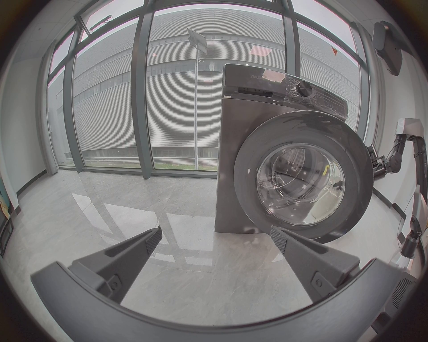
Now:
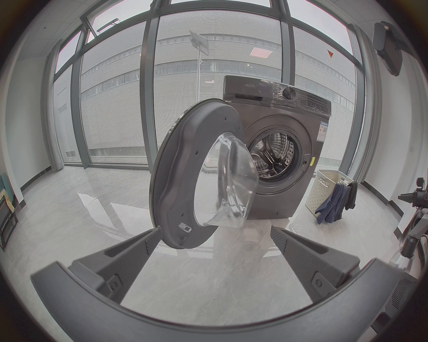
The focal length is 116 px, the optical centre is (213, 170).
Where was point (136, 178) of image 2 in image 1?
[130, 183]
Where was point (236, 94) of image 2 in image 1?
[239, 88]
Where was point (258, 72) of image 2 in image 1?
hidden
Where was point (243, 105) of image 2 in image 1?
[249, 102]
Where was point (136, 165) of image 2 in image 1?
[130, 169]
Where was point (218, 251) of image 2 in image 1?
[217, 272]
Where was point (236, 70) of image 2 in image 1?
hidden
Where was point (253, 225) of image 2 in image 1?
[256, 240]
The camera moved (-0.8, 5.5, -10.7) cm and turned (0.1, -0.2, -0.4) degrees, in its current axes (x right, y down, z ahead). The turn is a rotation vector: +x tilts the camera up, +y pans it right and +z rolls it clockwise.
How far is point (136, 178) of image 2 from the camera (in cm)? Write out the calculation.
In image 1: (130, 183)
Lens distortion: too large to triangulate
Depth ~ 120.5 cm
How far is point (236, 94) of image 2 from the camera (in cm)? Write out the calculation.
In image 1: (239, 88)
Lens distortion: too large to triangulate
Depth ~ 43.0 cm
